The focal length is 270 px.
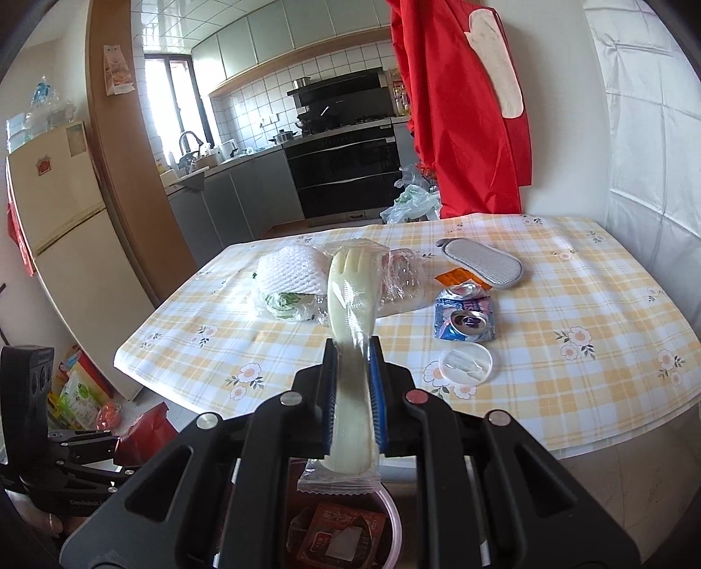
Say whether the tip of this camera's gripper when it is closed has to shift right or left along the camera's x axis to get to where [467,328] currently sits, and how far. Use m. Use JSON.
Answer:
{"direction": "right", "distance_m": 0.144}

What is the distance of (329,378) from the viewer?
88 mm

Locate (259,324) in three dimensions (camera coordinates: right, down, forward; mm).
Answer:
(-167, 79, 467)

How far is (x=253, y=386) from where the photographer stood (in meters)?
0.344

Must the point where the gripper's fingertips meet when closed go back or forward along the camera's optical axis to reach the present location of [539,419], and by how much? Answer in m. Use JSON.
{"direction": "forward", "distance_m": 0.076}

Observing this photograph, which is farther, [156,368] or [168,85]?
[168,85]

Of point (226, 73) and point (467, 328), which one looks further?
point (226, 73)

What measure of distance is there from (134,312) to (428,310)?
4.485ft

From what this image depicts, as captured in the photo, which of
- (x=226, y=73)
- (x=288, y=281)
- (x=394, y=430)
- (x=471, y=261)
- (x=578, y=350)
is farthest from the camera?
(x=226, y=73)

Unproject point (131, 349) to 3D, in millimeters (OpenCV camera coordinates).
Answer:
(-539, 168, 481)

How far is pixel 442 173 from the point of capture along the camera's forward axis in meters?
0.608

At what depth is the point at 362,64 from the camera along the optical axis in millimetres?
1912

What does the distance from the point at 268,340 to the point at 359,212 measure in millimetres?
1930

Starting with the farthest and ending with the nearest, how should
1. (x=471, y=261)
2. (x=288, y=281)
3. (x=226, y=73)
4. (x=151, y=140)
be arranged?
1. (x=226, y=73)
2. (x=151, y=140)
3. (x=471, y=261)
4. (x=288, y=281)

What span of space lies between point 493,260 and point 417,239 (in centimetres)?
21.8

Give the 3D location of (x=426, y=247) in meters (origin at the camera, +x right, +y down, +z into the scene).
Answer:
(0.163, -0.072, 0.572)

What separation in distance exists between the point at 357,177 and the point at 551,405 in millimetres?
2077

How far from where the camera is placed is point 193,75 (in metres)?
1.867

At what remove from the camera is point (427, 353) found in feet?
1.087

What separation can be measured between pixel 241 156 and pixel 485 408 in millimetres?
2558

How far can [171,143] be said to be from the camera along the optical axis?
6.139 feet

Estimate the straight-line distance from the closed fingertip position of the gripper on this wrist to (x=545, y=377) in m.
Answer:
0.268

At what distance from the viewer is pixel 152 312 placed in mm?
1131

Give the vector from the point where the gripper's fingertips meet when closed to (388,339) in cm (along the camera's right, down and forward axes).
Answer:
(5.1, 4.7, 24.1)

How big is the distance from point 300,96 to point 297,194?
102.3cm

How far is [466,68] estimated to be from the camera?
1.403ft

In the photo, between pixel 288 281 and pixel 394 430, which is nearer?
pixel 394 430
